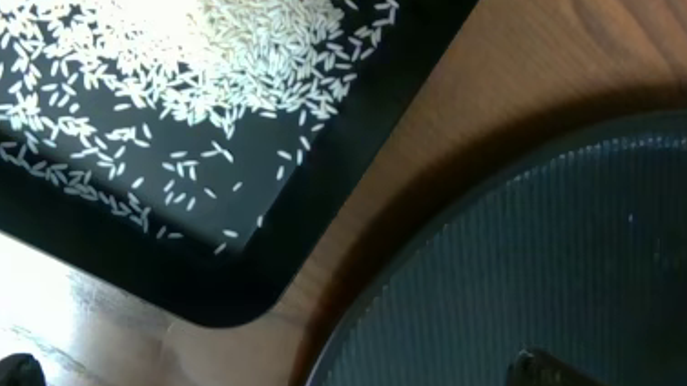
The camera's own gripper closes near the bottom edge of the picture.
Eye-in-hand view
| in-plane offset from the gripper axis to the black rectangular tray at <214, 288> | Left: 2.6 cm, then down: 8.1 cm. |
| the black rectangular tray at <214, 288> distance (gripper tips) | 15.7 cm. |
